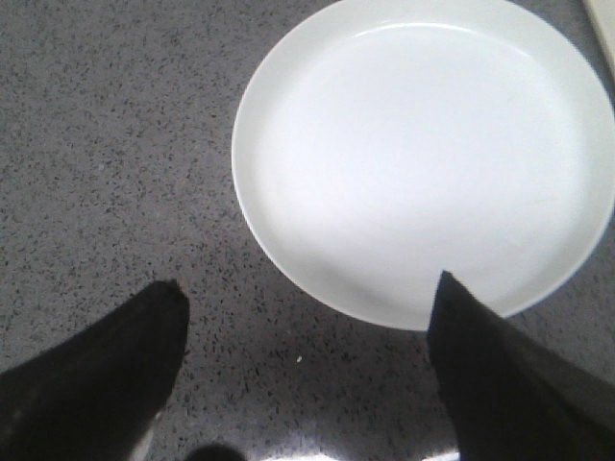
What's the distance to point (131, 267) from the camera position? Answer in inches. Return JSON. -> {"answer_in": 10.0}
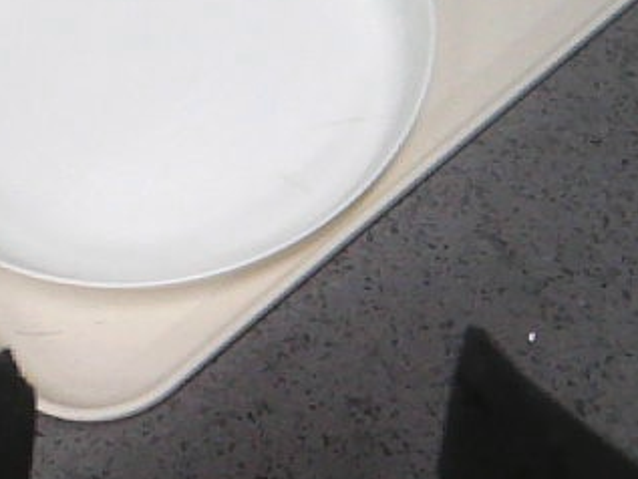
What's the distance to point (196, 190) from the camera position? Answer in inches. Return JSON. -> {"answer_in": 11.9}
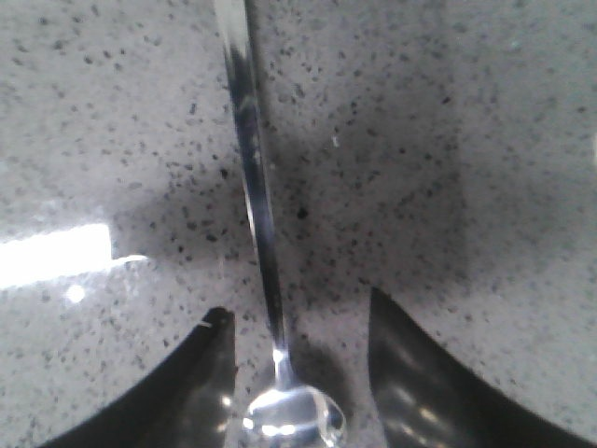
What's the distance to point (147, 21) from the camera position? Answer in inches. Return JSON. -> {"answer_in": 5.1}
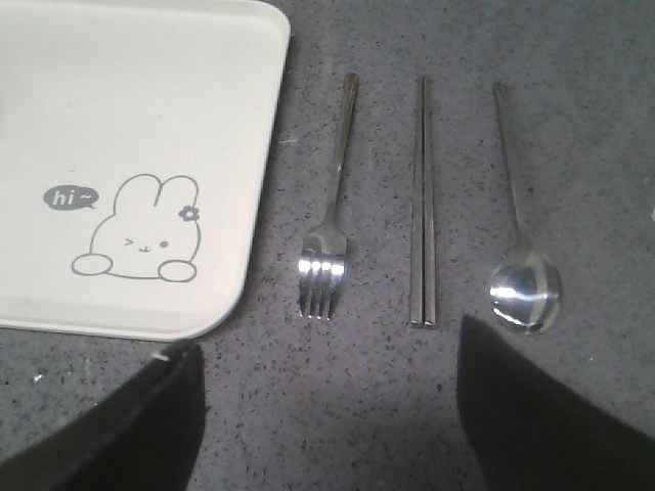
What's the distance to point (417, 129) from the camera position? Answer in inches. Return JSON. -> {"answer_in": 13.0}
